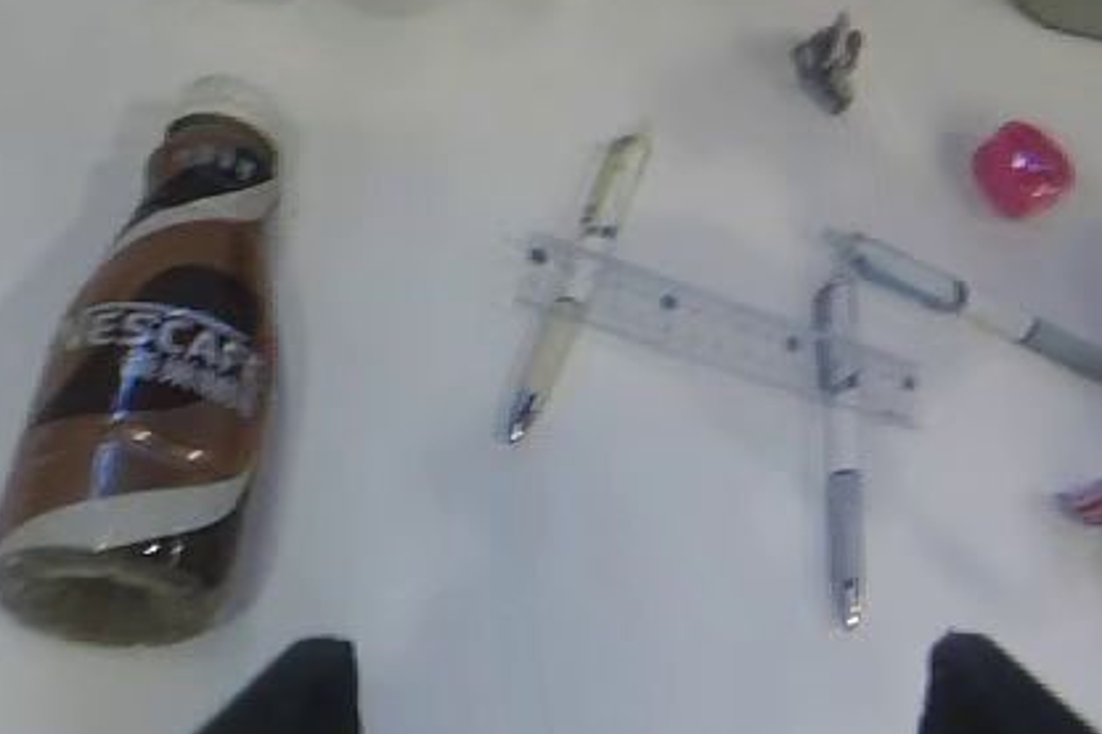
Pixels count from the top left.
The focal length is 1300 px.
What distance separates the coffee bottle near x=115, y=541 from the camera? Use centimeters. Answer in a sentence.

The coffee bottle near x=115, y=541 lies at roughly 30.0 centimeters from the camera.

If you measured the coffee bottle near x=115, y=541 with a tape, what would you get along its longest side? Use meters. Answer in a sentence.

End to end, the coffee bottle near x=115, y=541 spans about 0.165 meters.

